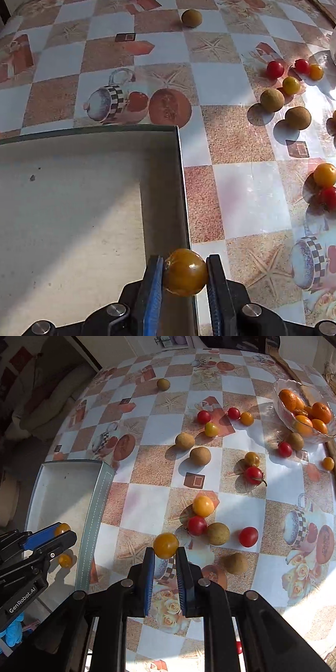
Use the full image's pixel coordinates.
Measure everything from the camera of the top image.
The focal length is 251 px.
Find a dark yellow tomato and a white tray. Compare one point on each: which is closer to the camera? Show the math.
Dark yellow tomato: at (185, 272), depth: about 10.9 cm
White tray: at (53, 205), depth: about 19.1 cm
Depths: 10.9 < 19.1
Closer to the camera: dark yellow tomato
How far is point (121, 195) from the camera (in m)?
0.200
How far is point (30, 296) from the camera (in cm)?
16.5
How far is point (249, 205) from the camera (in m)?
0.210
